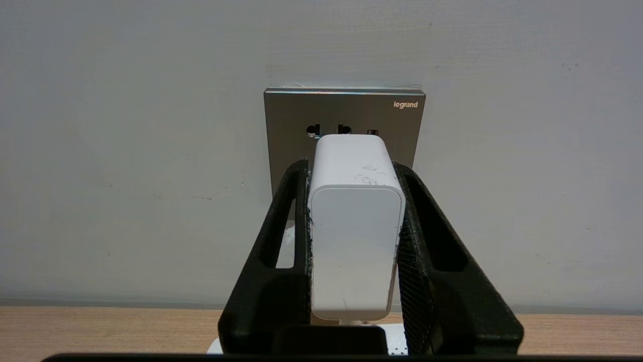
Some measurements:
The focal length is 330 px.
### The wall socket at pixel (344, 112) and the adapter at pixel (353, 236): which is further from the camera?
the wall socket

### The spot at pixel (272, 311) — depth in centimetres?
6.6 cm

### the depth at the spot at pixel (597, 36) in centimetres?
15.9 cm

